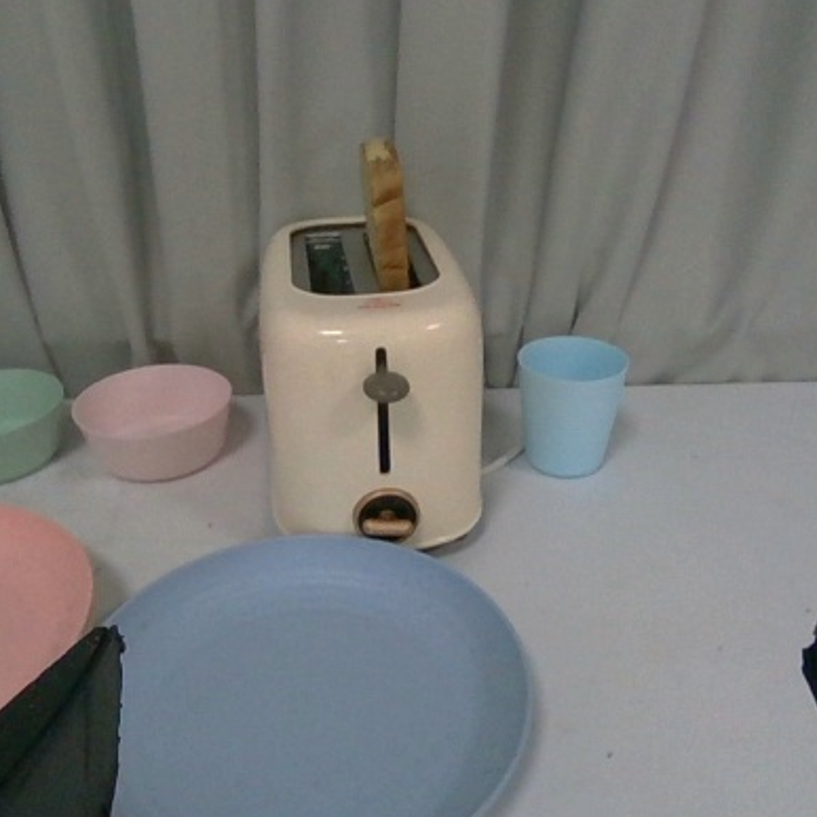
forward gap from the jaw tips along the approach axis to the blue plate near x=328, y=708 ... 224 millimetres
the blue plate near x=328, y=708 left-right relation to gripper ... left
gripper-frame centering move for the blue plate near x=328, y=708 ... left 27 millimetres, then down 258 millimetres
